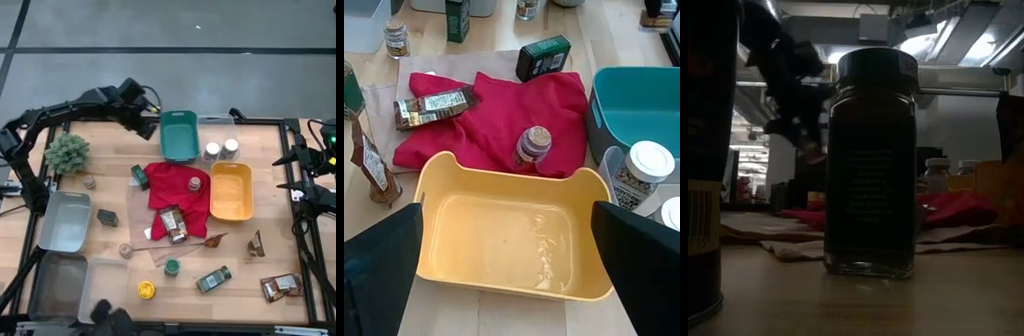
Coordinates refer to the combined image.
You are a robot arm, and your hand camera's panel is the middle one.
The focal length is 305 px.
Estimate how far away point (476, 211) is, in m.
0.40
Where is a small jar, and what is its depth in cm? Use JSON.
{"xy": [533, 147], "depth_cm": 38.8}
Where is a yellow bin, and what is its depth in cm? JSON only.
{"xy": [509, 232], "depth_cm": 38.2}
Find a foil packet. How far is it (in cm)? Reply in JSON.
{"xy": [434, 105], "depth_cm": 45.7}
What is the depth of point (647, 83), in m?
0.47
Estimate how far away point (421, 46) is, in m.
0.58
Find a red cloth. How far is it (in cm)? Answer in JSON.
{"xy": [489, 117], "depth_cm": 45.5}
